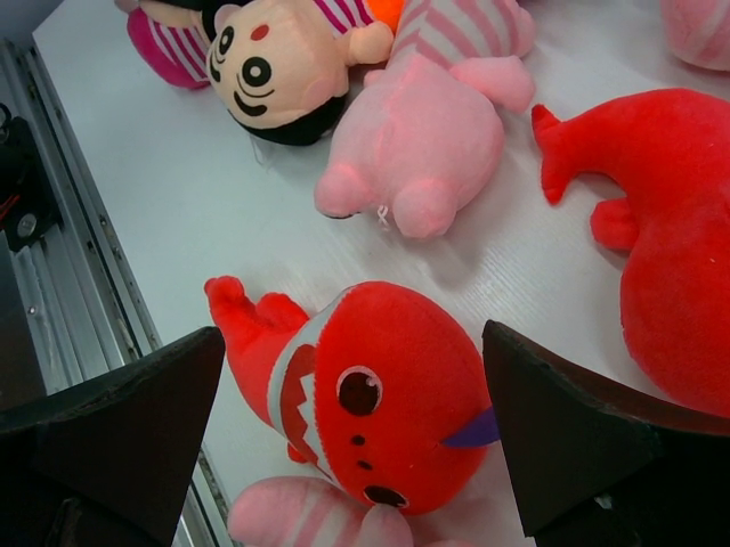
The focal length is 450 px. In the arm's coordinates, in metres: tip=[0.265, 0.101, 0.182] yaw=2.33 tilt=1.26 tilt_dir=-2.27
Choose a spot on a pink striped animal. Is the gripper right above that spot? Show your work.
Pink striped animal: at (696, 23)
Going straight down, the gripper lands at: (406, 367)
Gap right in the picture ≈ 0.166 m
Gap up in the picture ≈ 0.183 m
Picture right, in the arm's axes = (cos(yaw), sin(yaw)) = (cos(2.33), sin(2.33)) = (-0.688, 0.725)
Picture up, in the arm's axes = (-sin(yaw), cos(yaw)) = (-0.725, -0.688)
Move = gap right * picture right + gap up * picture up = 0.166 * (-0.688, 0.725) + 0.183 * (-0.725, -0.688) = (-0.247, -0.006) m
New position = tip + move = (0.265, 0.101) + (-0.247, -0.006) = (0.018, 0.095) m
Length of the move = sqrt((-0.247)^2 + (-0.006)^2) = 0.247 m
Lined up (within 0.02 m)? 0.247 >= 0.02, so no
